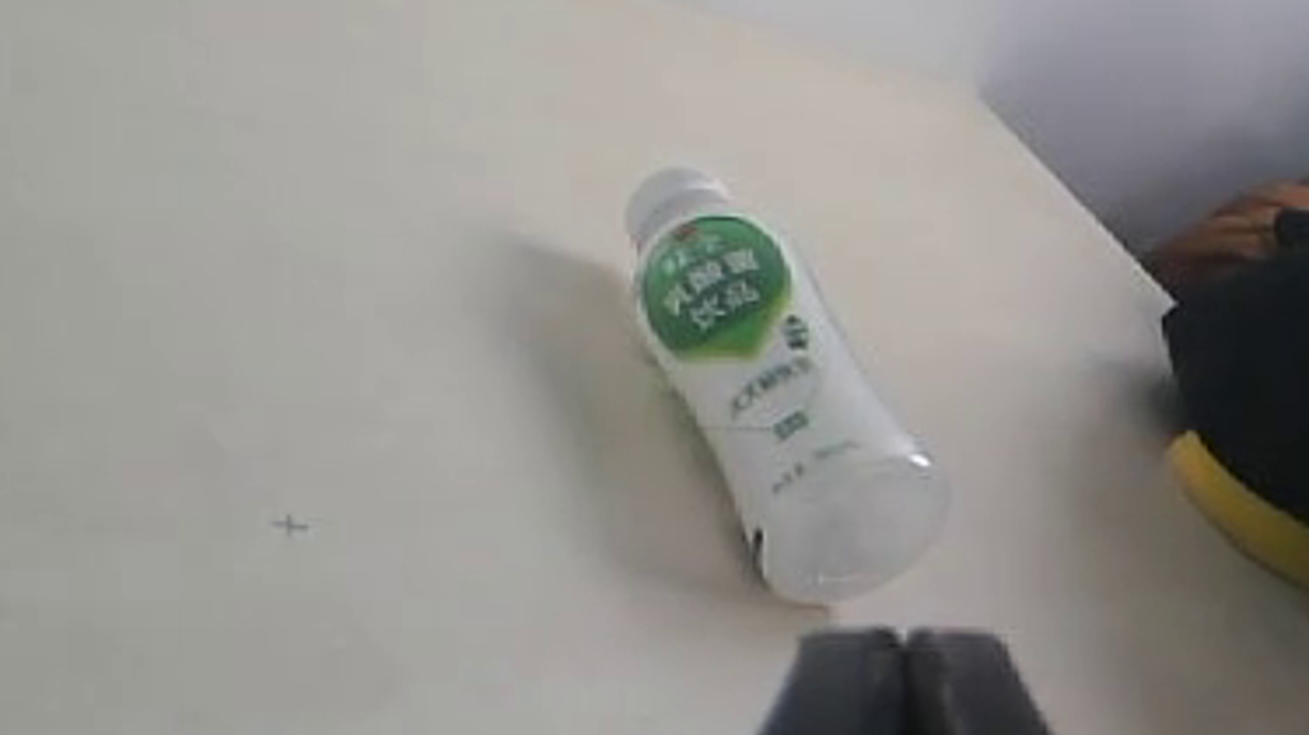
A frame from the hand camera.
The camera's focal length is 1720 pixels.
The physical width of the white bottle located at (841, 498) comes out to 5.4 cm.
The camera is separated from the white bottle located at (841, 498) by 52.5 cm.
